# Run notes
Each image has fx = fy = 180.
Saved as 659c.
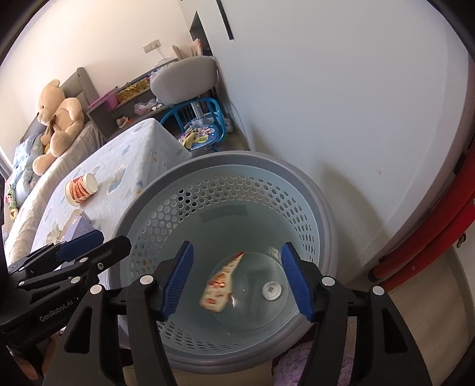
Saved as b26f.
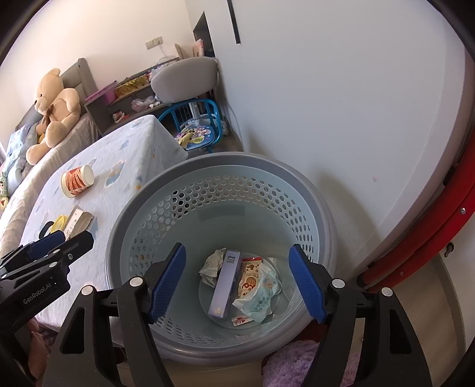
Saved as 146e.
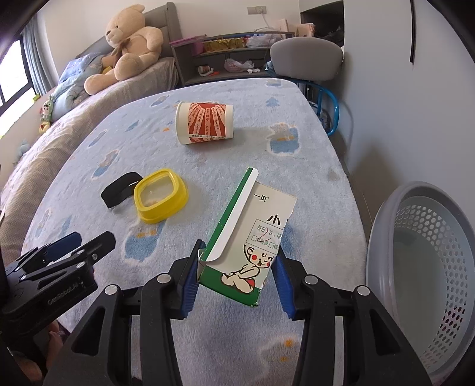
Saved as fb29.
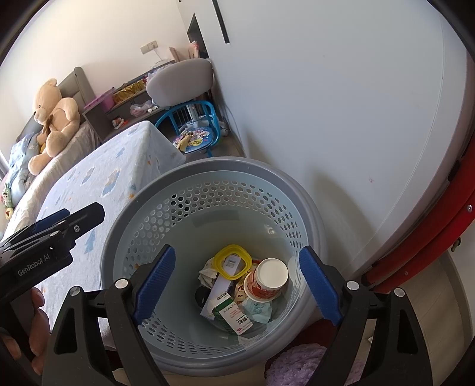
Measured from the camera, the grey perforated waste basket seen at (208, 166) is 25.5cm away.
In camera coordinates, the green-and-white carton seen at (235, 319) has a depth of 27.7cm.
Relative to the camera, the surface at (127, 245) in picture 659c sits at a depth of 12.6cm.
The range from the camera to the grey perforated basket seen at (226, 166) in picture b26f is 26.9cm.
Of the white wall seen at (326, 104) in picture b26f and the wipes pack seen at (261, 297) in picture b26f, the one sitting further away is the wipes pack.
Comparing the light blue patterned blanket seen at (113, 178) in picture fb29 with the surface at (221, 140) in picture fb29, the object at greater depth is the surface at (221, 140) in picture fb29.
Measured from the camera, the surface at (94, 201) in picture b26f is 29.4cm away.
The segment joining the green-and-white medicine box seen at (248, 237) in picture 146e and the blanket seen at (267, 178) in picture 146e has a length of 12.1cm.
